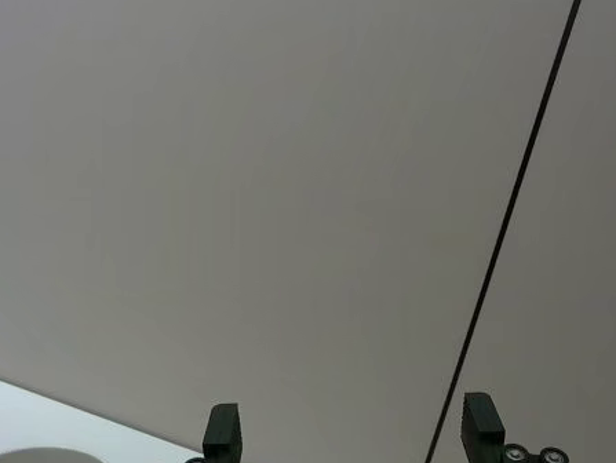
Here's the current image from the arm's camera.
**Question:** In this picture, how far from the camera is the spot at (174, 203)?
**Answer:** About 19.6 inches.

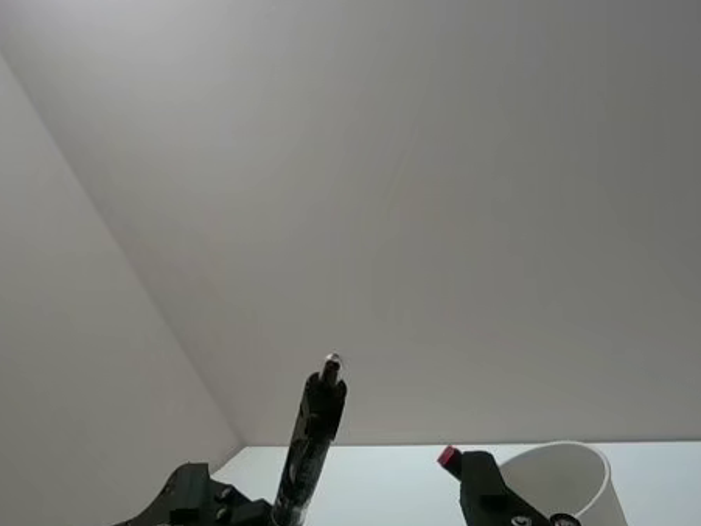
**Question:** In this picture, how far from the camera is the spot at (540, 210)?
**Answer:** About 20.1 inches.

